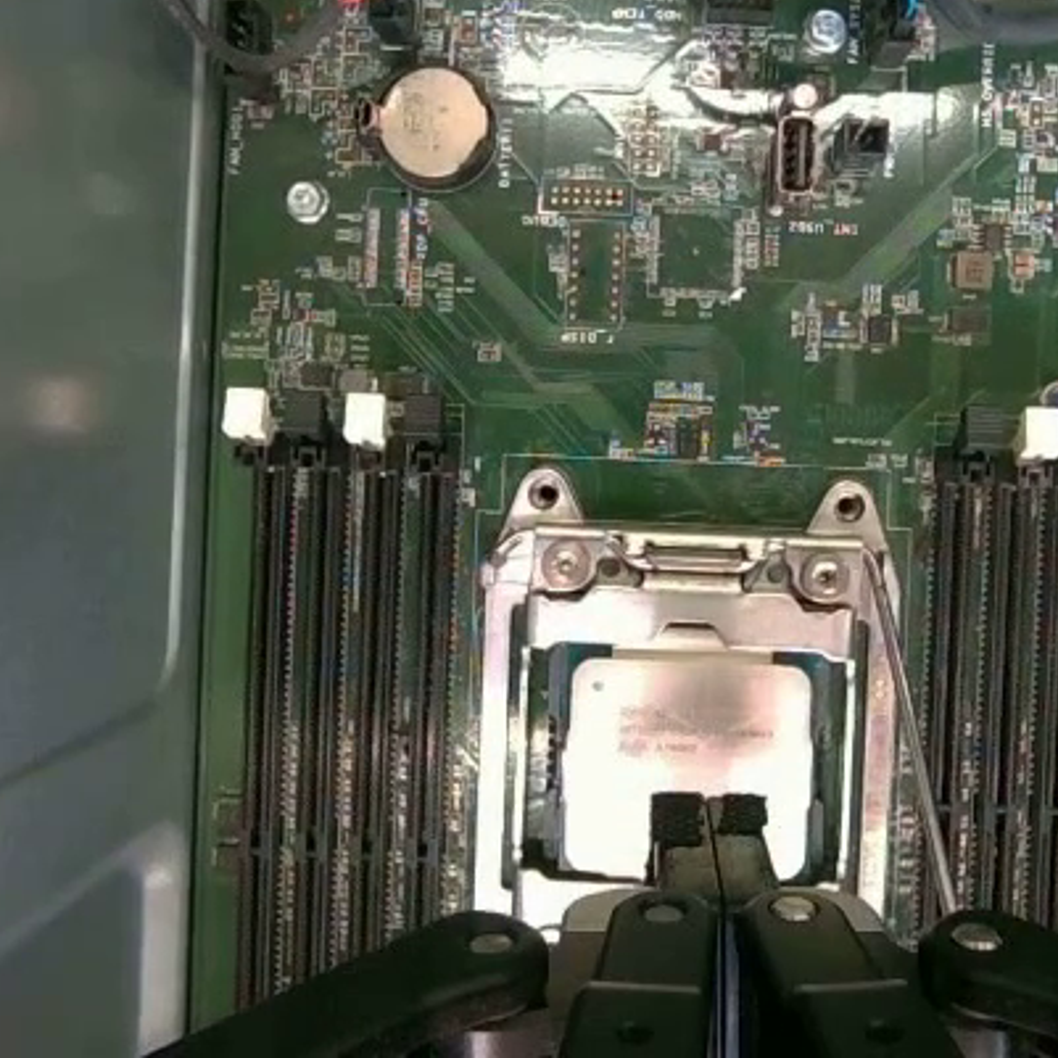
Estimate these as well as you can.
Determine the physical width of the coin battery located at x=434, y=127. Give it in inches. Around 0.9 in.
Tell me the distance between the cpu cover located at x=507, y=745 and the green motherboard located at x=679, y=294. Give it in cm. Around 8.8 cm.
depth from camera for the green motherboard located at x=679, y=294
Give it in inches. Around 7.6 in.
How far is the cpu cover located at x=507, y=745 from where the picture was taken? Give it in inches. Around 7.5 in.
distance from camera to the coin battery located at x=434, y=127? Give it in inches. Around 7.4 in.
